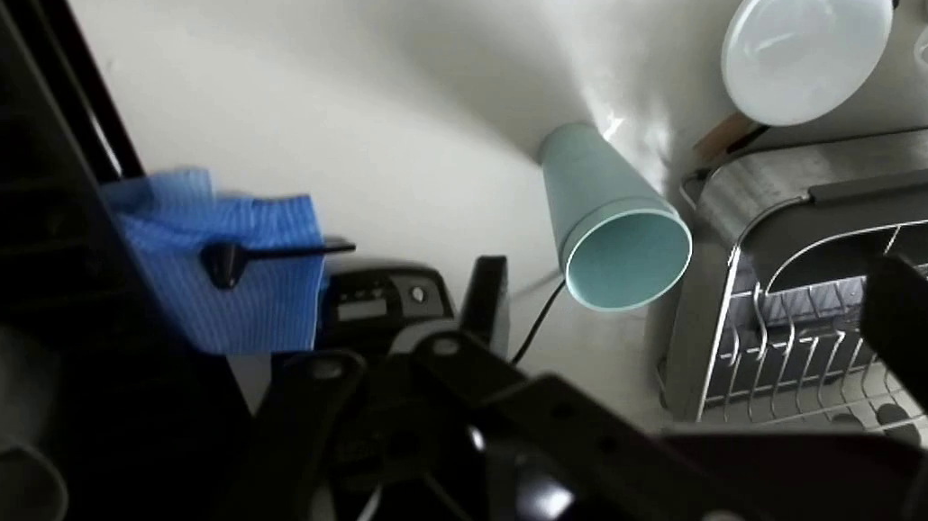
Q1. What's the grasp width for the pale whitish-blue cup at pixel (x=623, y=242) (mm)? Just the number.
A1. 78

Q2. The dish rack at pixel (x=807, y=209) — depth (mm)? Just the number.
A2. 466

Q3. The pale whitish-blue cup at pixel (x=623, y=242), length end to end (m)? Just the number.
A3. 0.127

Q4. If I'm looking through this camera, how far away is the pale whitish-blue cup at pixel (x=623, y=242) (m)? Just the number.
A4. 0.472

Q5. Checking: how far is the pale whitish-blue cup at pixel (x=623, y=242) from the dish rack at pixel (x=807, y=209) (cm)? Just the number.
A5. 13.1

